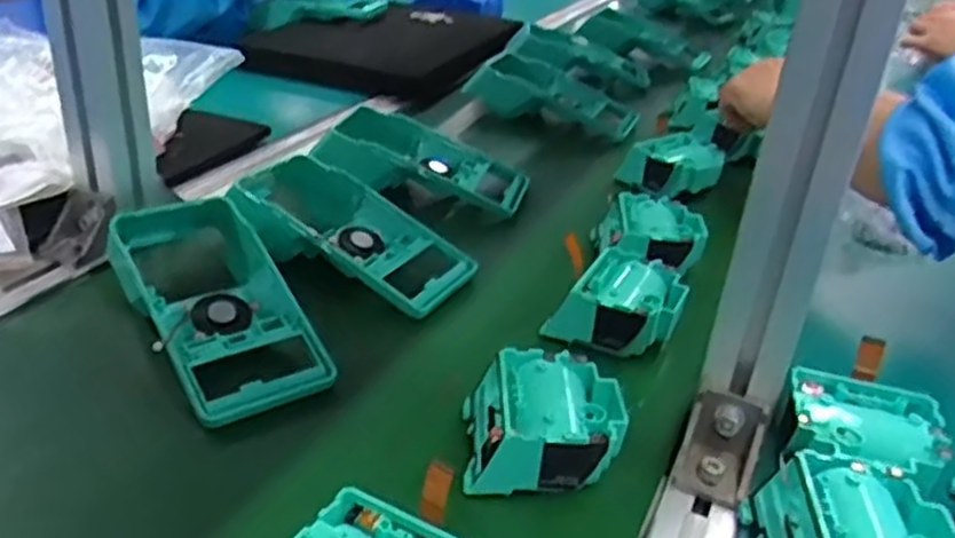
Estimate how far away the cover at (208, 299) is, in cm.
51.5
